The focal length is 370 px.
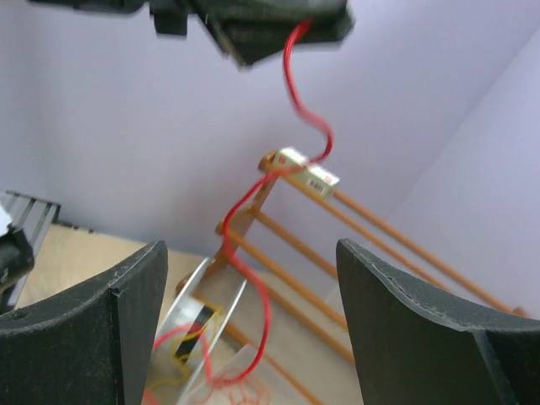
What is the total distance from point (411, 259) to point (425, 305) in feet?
1.97

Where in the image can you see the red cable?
(290, 78)

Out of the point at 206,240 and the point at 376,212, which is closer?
the point at 206,240

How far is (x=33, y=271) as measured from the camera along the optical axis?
58.1cm

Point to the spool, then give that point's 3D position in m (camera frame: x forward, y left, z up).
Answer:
[207,312], at (0.495, 0.086, -0.151)

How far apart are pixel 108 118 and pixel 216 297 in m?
0.40

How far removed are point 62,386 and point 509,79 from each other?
0.92m

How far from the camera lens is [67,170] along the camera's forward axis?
2.291 ft

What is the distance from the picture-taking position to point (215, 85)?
676mm

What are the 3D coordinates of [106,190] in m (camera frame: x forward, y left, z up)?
(0.739, 0.336, 0.025)

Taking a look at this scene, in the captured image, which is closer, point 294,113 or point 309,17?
point 309,17

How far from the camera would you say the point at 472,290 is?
2.029ft

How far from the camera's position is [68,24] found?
56.6 cm

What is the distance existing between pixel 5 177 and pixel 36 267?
0.22m

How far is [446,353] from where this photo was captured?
0.07 metres

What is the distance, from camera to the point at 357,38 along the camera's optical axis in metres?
0.68

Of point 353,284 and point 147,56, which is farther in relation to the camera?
point 147,56

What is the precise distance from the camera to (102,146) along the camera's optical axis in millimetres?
689

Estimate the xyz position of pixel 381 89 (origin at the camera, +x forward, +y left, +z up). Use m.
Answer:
(0.752, -0.225, 0.229)
